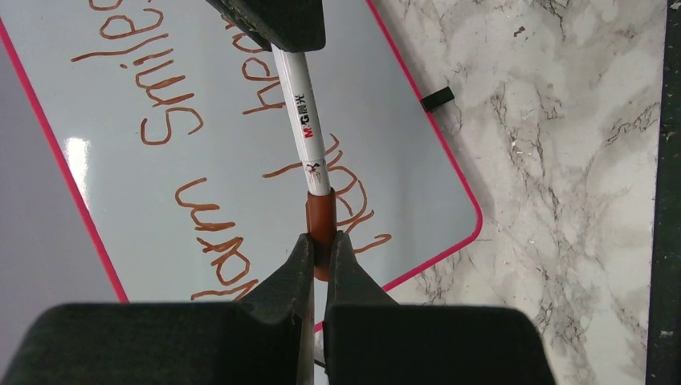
(1) Looking at this photo, what's the depth of the spot at column 578, row 28, in cm?
Solution: Looks like 26.9 cm.
(2) Where along the depth axis is the spot at column 547, row 156, counting from the camera, in cm?
Solution: 30.2 cm, roughly.
(3) How far into the scene is the spot at column 143, row 161, counting from the camera, in cm?
Solution: 26.9 cm or so.
